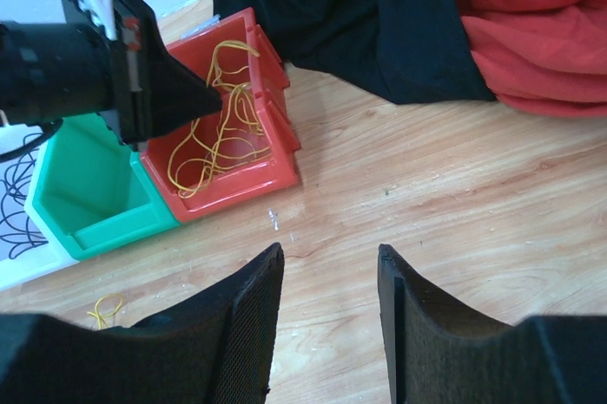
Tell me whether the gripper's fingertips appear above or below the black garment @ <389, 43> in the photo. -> below
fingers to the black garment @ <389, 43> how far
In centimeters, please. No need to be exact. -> 23 cm
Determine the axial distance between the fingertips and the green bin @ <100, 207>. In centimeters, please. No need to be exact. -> 19 cm
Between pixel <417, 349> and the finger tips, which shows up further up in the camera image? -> the finger tips
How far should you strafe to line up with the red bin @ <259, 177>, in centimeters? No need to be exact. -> left 7 cm
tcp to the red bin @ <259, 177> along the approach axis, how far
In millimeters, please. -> 147 mm
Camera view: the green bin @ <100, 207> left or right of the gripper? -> left
